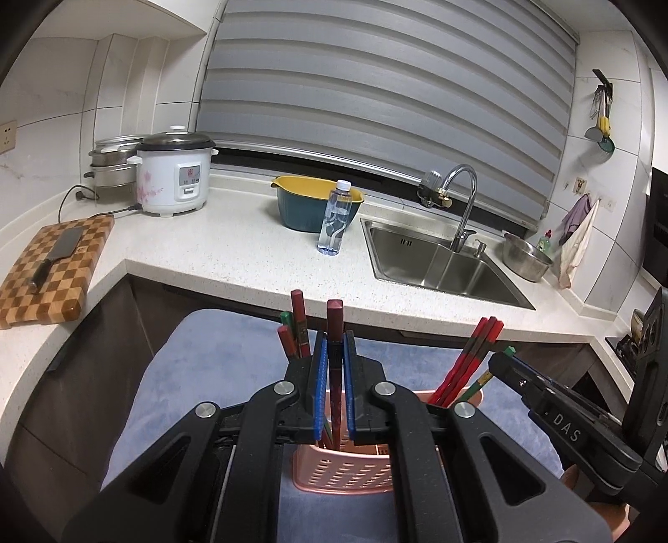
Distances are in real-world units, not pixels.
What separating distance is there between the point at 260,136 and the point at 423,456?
1029 mm

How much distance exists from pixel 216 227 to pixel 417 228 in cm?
75.1

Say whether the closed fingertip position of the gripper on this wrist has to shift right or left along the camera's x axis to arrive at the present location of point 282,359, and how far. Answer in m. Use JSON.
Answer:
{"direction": "left", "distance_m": 0.083}

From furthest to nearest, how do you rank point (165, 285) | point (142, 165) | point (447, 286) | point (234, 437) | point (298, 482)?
point (447, 286) → point (142, 165) → point (165, 285) → point (298, 482) → point (234, 437)

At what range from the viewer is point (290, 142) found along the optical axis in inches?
34.48

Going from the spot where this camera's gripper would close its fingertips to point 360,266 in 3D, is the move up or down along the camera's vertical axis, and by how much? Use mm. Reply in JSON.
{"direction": "up", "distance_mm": 46}

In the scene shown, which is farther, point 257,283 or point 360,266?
point 360,266

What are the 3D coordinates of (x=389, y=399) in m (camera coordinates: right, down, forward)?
(0.017, 0.039, 0.071)

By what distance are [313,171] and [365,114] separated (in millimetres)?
307

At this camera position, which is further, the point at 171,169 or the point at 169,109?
the point at 169,109

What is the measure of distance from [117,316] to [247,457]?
23.43 inches

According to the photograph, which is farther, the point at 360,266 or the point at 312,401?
the point at 360,266

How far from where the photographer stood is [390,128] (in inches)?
33.30

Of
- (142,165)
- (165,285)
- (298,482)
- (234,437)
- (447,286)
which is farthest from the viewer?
(447,286)

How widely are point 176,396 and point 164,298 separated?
0.906 feet

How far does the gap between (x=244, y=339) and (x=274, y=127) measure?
0.792 m

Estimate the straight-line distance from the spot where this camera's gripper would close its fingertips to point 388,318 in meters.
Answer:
0.374

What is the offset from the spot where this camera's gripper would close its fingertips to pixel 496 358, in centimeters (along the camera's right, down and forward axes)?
(12.0, 3.0, 2.5)

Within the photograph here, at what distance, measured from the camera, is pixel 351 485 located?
20.3cm

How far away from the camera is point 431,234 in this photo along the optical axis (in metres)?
0.996

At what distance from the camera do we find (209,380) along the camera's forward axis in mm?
320

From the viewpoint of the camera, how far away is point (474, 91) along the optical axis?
73.5 centimetres

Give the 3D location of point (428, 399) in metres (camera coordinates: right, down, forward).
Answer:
(0.095, 0.129, 0.223)

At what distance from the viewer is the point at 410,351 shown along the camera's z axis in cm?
46.6

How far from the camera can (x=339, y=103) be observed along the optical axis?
80.0cm

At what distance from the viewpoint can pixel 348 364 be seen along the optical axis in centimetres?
9.5

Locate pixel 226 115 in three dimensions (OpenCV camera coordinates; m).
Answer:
(-0.422, -0.606, 0.802)
